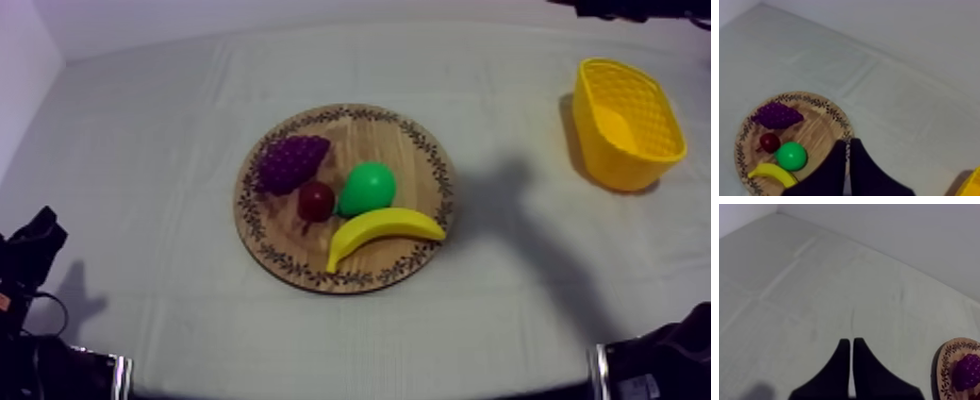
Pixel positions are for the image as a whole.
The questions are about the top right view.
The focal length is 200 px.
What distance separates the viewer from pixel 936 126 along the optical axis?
0.49m

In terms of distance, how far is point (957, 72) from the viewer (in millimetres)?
524

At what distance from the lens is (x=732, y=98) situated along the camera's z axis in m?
0.55

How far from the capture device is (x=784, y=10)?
80.6cm

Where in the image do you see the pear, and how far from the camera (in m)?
(791, 156), 0.397 m

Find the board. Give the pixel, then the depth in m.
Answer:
(823, 122), 0.494 m

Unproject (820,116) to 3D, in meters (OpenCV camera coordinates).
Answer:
(-0.073, 0.046, 0.503)

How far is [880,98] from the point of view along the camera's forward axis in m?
0.54

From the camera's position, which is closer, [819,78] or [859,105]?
[859,105]

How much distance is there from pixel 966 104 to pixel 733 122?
2.217 ft

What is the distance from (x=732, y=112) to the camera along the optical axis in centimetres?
51.8

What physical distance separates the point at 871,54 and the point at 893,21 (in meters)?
0.13

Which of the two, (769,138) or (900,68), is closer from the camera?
(769,138)

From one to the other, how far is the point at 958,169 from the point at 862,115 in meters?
0.29

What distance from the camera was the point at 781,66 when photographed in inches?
24.15

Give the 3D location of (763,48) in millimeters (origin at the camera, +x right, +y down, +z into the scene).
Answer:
(-313, -177, 669)

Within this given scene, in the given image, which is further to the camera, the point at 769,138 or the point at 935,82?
the point at 935,82

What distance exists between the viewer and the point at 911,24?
52.5 cm

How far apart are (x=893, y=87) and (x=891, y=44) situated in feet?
0.48
